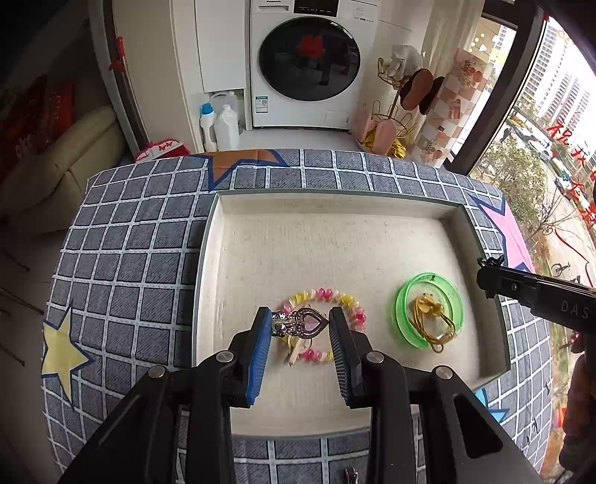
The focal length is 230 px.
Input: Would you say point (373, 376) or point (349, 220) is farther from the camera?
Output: Farther: point (349, 220)
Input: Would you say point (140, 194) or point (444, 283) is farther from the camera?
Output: Farther: point (140, 194)
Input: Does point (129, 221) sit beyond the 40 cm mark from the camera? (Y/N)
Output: N.
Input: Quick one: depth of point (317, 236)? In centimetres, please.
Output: That's 23.0 cm.
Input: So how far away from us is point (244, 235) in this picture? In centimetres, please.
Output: I'd say 22.5 cm.
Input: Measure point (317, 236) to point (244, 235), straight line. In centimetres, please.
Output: About 7.3 cm.
